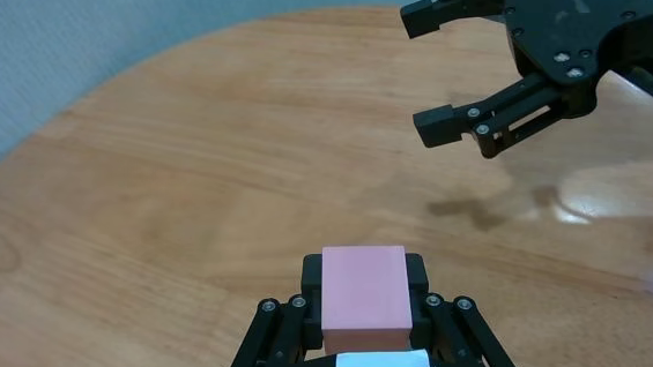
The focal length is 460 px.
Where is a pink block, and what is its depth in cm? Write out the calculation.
Location: (366, 312)
Opposite edges: (322, 300), (408, 297)
Size in the image = √((408 − 322)² + (300 − 297)²) = 86 px
Real size ≈ 2.9 cm
Distance = focal length × real size ÷ size in the image = 460 × 2.9 ÷ 86 = 15.5 cm
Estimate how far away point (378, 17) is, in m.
0.440
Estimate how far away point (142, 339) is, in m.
0.273
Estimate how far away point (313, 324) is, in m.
0.146
